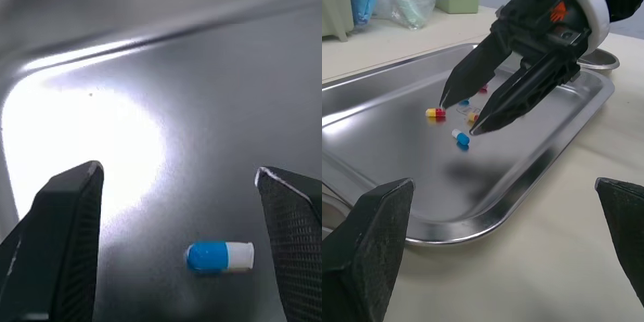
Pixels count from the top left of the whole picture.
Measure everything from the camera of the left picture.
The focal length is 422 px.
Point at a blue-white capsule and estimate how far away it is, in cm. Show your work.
Pixel: (220, 256)
Edge pixels: (185, 257), (253, 257)
Size in pixels = 253 - 185 = 68 px
Actual size ≈ 2.0 cm
Depth = focal length · actual size / size in pixels = 422 · 2.0 / 68 = 12.4 cm
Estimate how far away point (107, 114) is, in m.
0.143
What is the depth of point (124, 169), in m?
0.135
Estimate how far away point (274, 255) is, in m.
0.102
